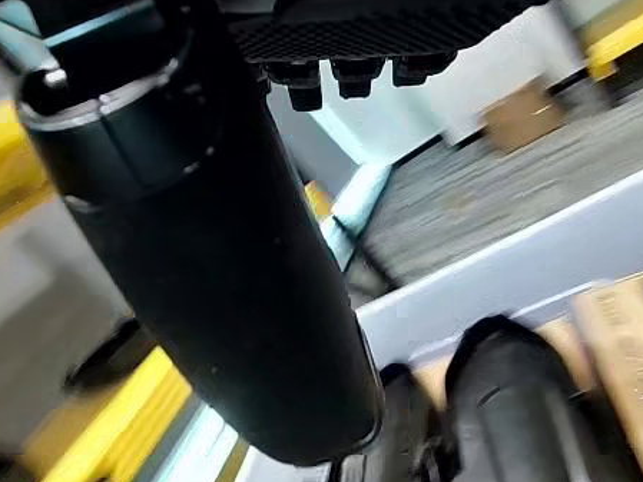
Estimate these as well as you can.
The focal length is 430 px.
Depth-wise, of point (330, 26) and point (257, 66), the nearer is point (330, 26).
Along the camera's viewing axis, point (351, 368) is 82 mm out.
The vector from point (330, 26) to point (221, 291) has a length of 42 mm.
Measured in 3D, the distance from point (158, 243) to point (351, 368) is 44 mm.
The z-distance from the camera to point (474, 30) is 63 mm.
Point (211, 333) appears at a camera distance of 66 mm.
